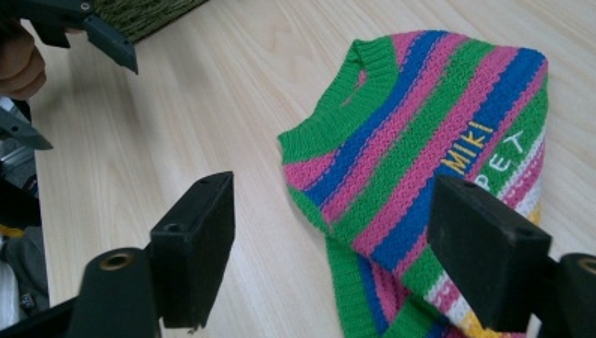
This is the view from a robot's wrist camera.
Tell me the distance from the camera to the sweater at (425, 155). A rough figure will do.
about 0.19 m

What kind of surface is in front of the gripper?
It is a light-coloured tabletop with a wood grain.

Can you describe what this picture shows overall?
A brightly striped knitted garment in green, pink and blue lies on a pale wooden surface, with lettering stitched on it. Black gripper jaws reach in from the bottom of the view. At the left edge, part of a hand is visible near another black gripper-like tool, and there is a patch of green, grass-like material at the top.

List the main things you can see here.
Striped knitted garment, black gripper jaws, part of a hand, another black tool, green grass-like mat, wooden tabletop.

